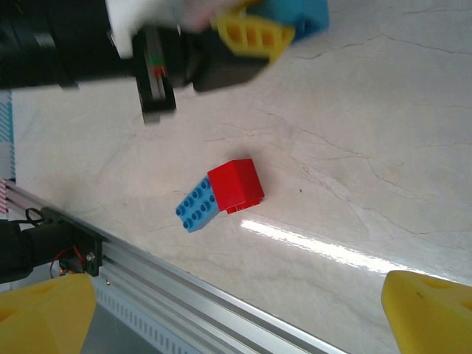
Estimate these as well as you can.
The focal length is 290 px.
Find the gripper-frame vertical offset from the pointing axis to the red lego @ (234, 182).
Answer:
down by 0.041m
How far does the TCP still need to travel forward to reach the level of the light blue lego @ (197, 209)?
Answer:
around 0.183m
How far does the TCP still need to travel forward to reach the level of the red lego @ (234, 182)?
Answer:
around 0.155m
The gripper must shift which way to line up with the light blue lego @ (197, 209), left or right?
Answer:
left
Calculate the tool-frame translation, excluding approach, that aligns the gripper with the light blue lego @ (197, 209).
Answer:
left by 0.038m; down by 0.087m
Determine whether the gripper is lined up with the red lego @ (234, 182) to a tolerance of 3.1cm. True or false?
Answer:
false
